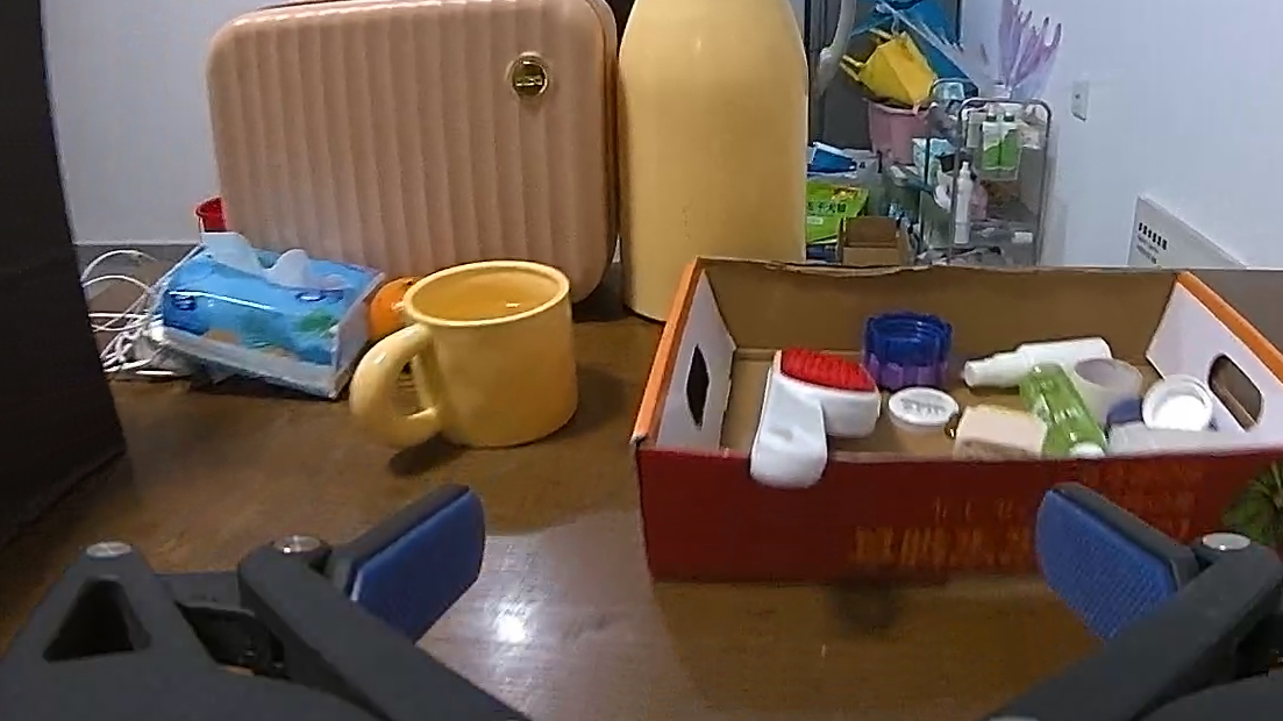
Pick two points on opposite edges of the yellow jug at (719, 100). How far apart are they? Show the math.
True size: about 13.2 cm
Opposite edges: (619, 91), (808, 109)
Apparent size = sqrt((808 - 619)^2 + (109 - 91)^2) = 190 px
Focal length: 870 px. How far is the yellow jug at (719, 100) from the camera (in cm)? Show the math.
Depth = focal length * true size / apparent size = 870 * 13.2 / 190 = 60.4 cm
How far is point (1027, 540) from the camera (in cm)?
34.5
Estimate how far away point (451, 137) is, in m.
0.557
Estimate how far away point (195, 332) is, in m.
0.465
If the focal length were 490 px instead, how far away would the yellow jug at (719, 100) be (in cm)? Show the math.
Depth = focal length * true size / apparent size = 490 * 13.2 / 190 = 34.0 cm
